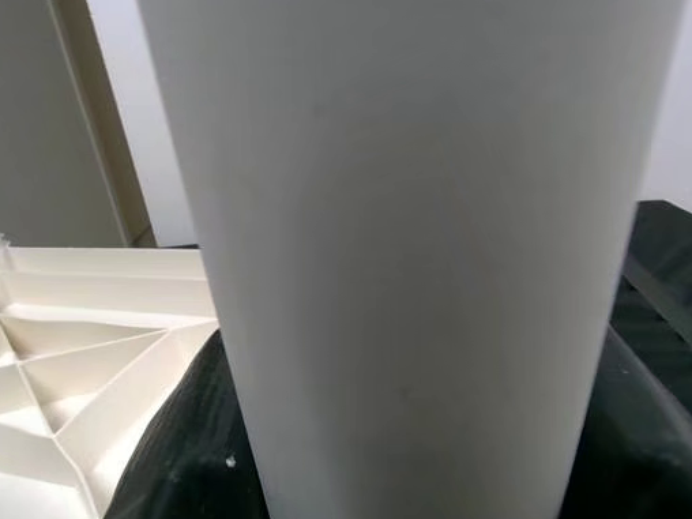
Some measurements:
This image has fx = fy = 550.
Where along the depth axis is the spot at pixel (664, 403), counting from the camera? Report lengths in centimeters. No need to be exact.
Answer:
6 centimeters
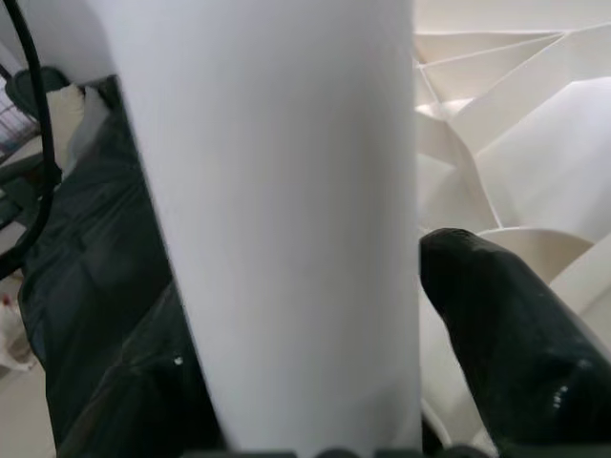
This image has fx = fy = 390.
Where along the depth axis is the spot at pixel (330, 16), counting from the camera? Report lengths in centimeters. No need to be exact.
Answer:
5 centimeters
